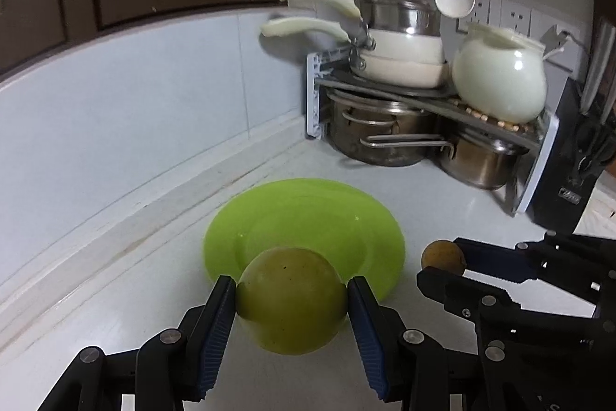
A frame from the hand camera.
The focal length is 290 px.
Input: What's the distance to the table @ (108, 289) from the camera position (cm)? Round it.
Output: 28
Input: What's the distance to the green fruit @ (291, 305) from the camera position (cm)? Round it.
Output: 10
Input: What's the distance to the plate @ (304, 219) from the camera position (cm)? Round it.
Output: 36
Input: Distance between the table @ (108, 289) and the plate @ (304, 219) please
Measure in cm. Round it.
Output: 26
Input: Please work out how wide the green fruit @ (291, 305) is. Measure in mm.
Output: 39
